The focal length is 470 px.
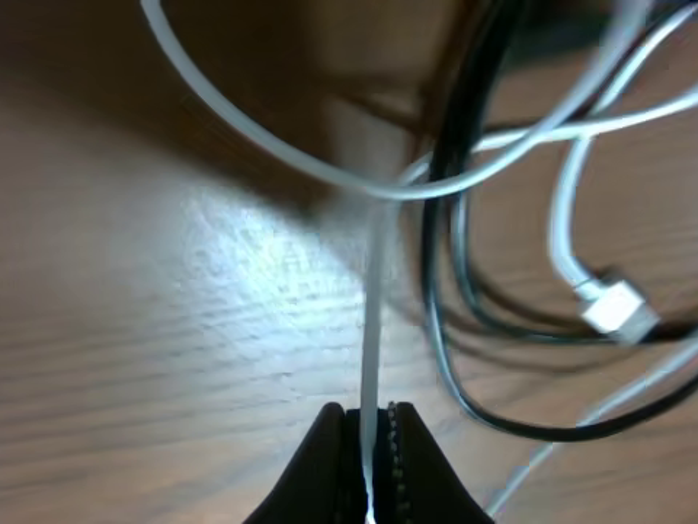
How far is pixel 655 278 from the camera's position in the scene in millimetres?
148

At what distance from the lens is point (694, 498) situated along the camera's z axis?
0.792 ft

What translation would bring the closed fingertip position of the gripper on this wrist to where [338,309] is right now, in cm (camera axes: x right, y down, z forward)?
(-0.6, -2.1, 3.7)

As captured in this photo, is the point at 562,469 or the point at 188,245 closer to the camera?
the point at 188,245

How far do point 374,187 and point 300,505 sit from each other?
75 millimetres

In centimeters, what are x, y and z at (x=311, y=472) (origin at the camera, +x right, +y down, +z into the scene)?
(-0.5, 2.9, 6.6)

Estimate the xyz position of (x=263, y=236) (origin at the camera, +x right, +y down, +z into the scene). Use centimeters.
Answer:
(-2.1, -0.6, 11.7)

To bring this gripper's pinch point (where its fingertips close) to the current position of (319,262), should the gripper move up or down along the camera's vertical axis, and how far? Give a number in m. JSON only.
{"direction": "up", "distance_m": 0.034}

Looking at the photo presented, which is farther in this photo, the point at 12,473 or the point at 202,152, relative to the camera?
the point at 12,473

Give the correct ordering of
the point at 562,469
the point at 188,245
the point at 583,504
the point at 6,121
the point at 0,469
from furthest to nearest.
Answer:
the point at 583,504, the point at 562,469, the point at 0,469, the point at 188,245, the point at 6,121

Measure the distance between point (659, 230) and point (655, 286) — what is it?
0.074 ft

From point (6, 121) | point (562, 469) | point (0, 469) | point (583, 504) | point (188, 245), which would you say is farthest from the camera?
point (583, 504)

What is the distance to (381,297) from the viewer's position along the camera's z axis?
0.436 ft

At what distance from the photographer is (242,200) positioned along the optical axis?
0.111 metres

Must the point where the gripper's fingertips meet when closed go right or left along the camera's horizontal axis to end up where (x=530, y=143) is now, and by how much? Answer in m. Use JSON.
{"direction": "right", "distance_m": 0.042}

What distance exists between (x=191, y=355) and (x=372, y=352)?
5.2 centimetres

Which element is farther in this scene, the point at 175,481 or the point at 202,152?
the point at 175,481

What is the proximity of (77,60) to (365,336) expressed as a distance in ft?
0.315

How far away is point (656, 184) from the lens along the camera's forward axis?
12.8 centimetres

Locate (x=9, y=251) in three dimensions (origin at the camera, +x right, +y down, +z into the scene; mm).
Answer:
(-75, -2, 108)

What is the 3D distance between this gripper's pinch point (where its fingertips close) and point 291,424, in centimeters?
6.7

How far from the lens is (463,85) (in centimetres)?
10.4

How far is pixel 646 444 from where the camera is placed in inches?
7.99

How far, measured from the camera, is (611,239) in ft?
0.447

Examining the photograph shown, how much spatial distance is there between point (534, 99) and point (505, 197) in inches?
0.99

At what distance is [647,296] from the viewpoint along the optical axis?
0.152 metres

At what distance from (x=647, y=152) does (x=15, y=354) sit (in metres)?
0.173
